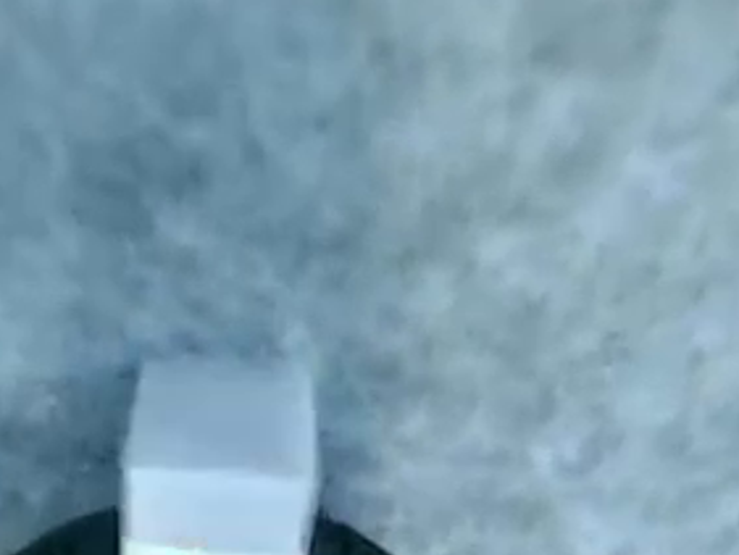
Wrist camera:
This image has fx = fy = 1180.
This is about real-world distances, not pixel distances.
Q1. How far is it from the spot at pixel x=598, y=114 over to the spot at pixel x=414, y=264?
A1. 1.9cm

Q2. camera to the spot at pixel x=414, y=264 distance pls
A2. 10.1cm

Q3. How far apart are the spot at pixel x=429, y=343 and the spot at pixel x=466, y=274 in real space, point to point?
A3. 0.8cm

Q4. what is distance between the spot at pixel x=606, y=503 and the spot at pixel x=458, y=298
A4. 3.0cm

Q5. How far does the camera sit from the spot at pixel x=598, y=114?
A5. 9.4cm

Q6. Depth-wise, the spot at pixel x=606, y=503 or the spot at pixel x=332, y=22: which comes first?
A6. The spot at pixel x=332, y=22

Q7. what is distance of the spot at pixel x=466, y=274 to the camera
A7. 10.2cm

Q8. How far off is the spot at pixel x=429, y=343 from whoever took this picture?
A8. 10.7cm

